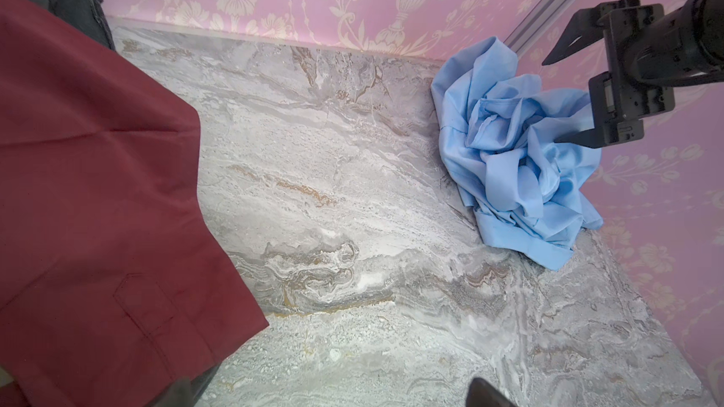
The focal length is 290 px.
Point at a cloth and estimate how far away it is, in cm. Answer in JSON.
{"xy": [519, 175], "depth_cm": 36.9}
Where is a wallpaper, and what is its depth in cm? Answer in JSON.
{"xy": [426, 20], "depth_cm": 51.4}
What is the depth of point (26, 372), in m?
0.128
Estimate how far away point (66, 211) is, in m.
0.175
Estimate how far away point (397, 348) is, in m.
0.285
